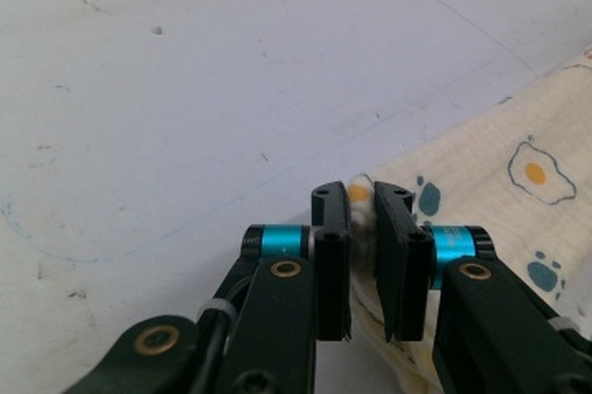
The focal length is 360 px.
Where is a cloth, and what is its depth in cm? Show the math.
Location: (551, 164)
Edge pixels: (480, 115), (572, 275)
Span in the image = √((572 − 480)² + (275 − 115)²) = 185 px
Physical span ≈ 8.0 cm
Distance = focal length × physical span / span in the image = 360 × 8.0 / 185 = 15.6 cm
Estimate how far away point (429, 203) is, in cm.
13.9
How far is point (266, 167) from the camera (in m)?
0.156
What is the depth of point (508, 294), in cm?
6.3
